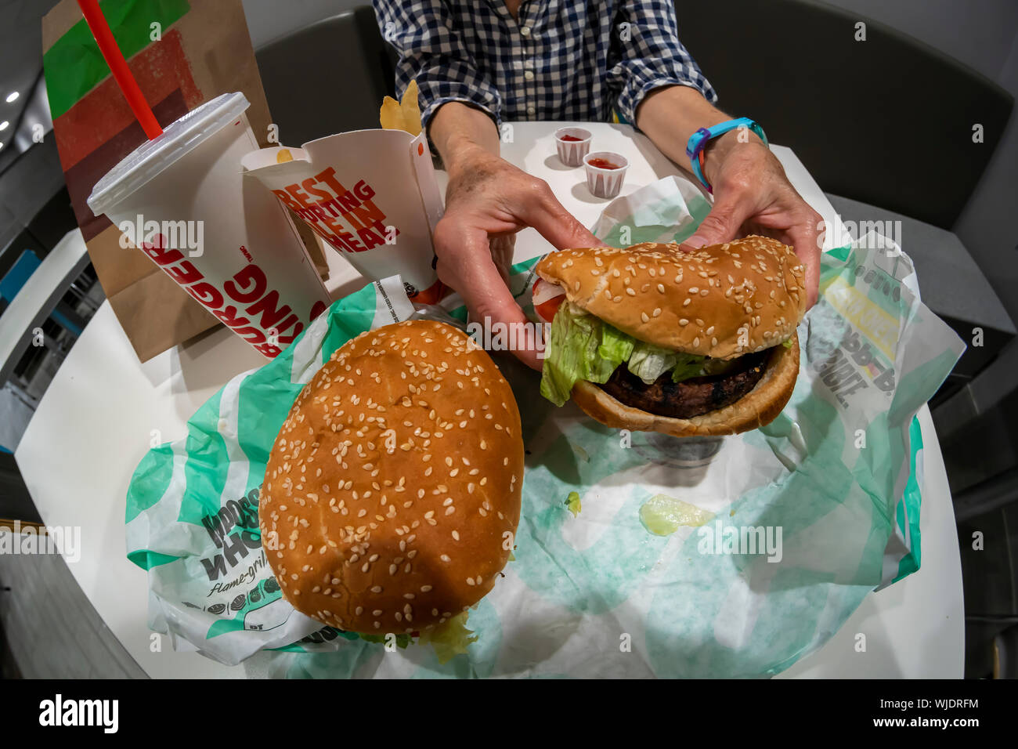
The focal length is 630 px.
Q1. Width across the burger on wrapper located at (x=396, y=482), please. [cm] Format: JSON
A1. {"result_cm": 11.5}

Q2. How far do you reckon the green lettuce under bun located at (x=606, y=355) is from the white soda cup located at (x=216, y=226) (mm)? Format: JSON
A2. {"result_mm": 191}

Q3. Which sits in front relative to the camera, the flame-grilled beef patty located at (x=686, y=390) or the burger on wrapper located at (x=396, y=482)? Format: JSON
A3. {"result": "burger on wrapper"}

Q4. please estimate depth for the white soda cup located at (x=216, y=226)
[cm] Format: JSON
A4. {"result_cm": 28.6}

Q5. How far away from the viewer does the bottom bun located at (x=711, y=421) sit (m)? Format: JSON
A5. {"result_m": 0.321}

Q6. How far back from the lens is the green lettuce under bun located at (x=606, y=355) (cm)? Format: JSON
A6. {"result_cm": 30.9}

